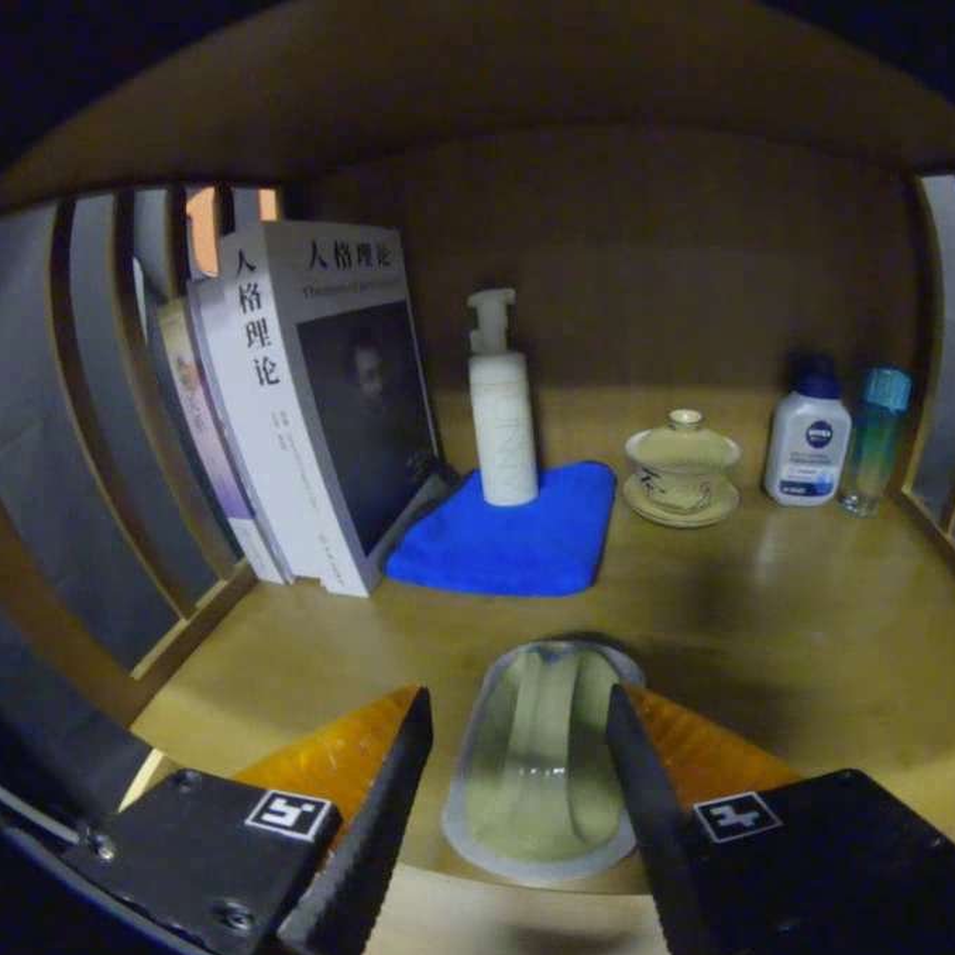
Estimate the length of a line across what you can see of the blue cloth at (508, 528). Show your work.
Physical size ≈ 12.5 cm
Edges: (411, 528), (605, 528)
Size in pixels = 605 - 411 = 194 px
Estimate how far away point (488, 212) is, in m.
0.253
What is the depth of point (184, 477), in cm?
23.1
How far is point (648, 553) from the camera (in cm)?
27.2
